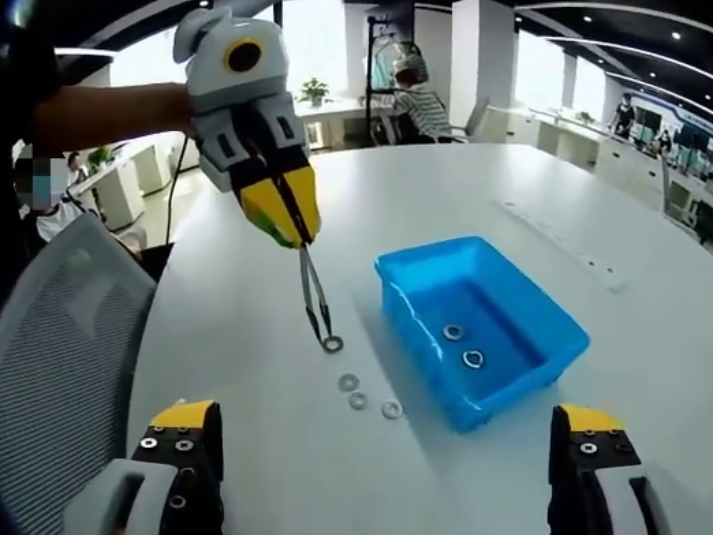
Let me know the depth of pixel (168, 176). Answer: 136.0 in
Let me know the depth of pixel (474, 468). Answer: 5.8 in
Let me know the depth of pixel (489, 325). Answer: 9.9 in
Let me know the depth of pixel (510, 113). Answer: 109.4 in
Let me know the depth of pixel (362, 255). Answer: 14.3 in
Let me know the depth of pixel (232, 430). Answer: 7.3 in
